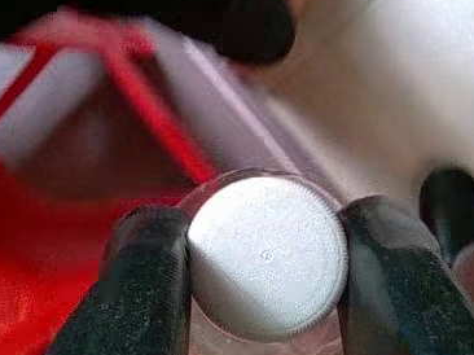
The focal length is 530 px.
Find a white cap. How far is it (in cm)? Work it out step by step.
Position in the image: (267, 242)
Edge pixels: (261, 178), (275, 339)
Size in the image = sqrt((275 - 261)**2 + (339 - 178)**2) = 162 px
True size ~ 2.7 cm
Distance from the camera = focal length * true size / size in the image = 530 * 2.7 / 162 = 8.8 cm
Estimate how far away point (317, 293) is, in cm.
8.7
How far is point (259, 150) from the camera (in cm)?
77.7
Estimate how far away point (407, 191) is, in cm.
62.0
